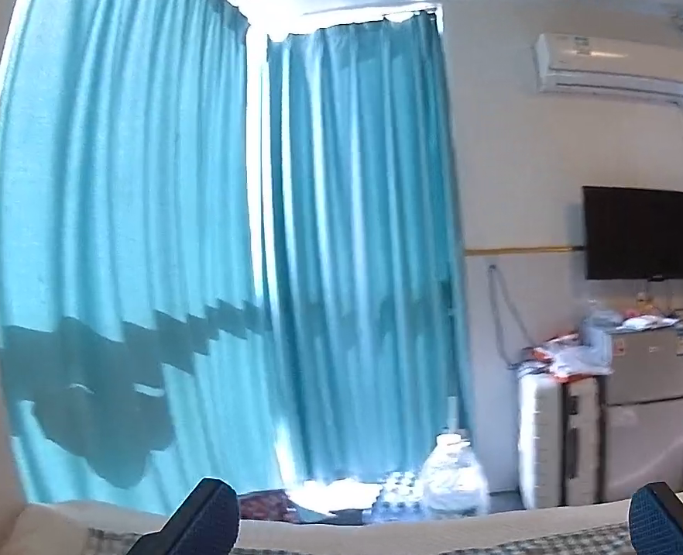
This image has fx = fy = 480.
Find the difference in distance from the camera, the surface at (594,178) versus the surface at (551,491). Report lengths in meters. No need to be exact.
Answer: ~0.4 m
depth check: the surface at (470,368) beyond the surface at (537,467)? (yes/no)
Answer: Yes
What is the distance between the surface at (470,368) and the surface at (115,429), measured point to point? Report lengths in meters. No need to be exact.
Answer: ~1.6 m
0.5 m: is the surface at (115,429) farther than that from the camera? (yes/no)
Answer: Yes
Checking: how far is the surface at (176,170) from my camera right now? Report lengths in meters. No need to be exact.
Answer: ~1.5 m
